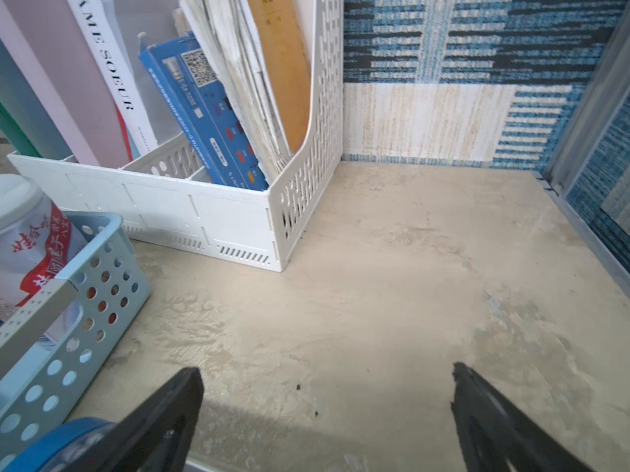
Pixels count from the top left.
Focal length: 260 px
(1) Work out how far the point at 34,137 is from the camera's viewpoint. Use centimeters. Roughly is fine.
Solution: 32cm
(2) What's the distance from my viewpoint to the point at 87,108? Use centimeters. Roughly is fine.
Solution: 28cm
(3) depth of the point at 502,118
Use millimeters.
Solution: 399mm
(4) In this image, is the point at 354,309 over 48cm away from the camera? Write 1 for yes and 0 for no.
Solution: 0
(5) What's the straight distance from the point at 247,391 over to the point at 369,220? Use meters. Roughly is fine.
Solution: 0.22m
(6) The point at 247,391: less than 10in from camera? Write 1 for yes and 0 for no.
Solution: 1
